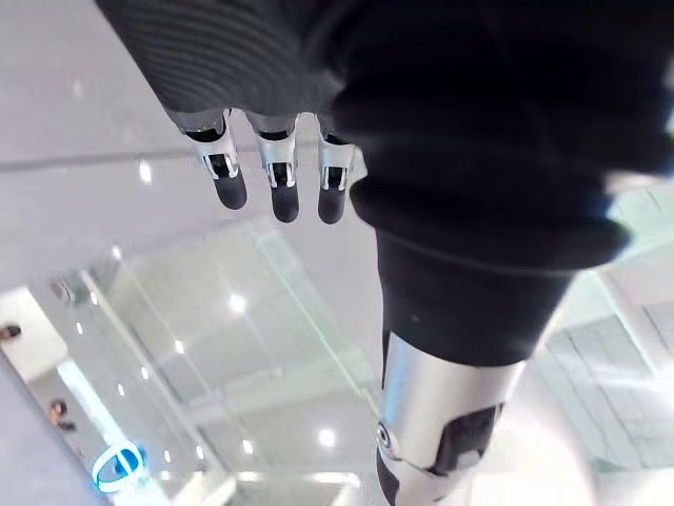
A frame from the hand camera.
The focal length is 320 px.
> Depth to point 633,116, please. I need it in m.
Roughly 0.038 m.
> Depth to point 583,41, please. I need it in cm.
Roughly 3.5 cm.
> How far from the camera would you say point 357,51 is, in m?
Roughly 0.044 m.
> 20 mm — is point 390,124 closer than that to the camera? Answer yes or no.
No.
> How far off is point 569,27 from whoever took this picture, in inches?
Roughly 1.4 in.
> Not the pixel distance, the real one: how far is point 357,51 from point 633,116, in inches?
Roughly 1.4 in.
